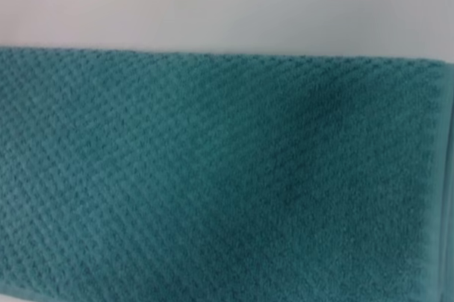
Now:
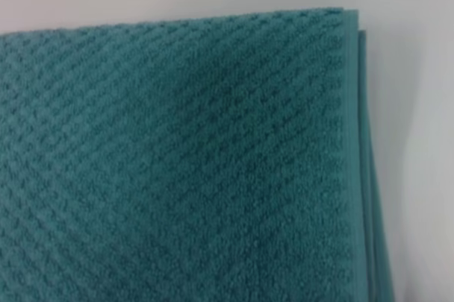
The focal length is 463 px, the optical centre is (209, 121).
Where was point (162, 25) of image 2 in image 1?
[290, 60]
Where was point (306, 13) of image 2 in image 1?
[413, 63]
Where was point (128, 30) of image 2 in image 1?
[263, 61]
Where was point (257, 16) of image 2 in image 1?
[370, 61]
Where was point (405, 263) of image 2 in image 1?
out of view
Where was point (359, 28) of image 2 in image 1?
out of view
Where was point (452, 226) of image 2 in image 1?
out of view
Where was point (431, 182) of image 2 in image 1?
out of view
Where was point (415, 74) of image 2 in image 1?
out of view
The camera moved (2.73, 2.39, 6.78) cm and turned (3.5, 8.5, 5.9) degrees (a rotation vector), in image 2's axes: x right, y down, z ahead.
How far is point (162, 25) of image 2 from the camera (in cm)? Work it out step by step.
Match in image 1: (290, 60)
Lens distortion: small
Corrected for the turn = (290, 60) rotated by (-3.5, -8.5, -5.9) degrees = (215, 85)
Shift in y = 85 - 25 = 60 px
Pixels from centre = 85 - 121 = -36 px
Depth = (focal length · move down - pixels from centre · move ahead) / shift = (463 · 2.39 - (-36) · 6.78) / 60 = (1106.57 - (-244.08)) / 60 = 1350.65 / 60 = 22.5 cm
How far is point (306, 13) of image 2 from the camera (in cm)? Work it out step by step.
Match in image 1: (413, 63)
Lens distortion: small
Corrected for the turn = (413, 63) rotated by (-3.5, -8.5, -5.9) degrees = (329, 78)
Shift in y = 78 - 13 = 65 px
Pixels from centre = 78 - 121 = -43 px
Depth = (focal length · move down - pixels from centre · move ahead) / shift = (463 · 2.39 - (-43) · 6.78) / 65 = (1106.57 - (-291.54)) / 65 = 1398.11 / 65 = 21.5 cm
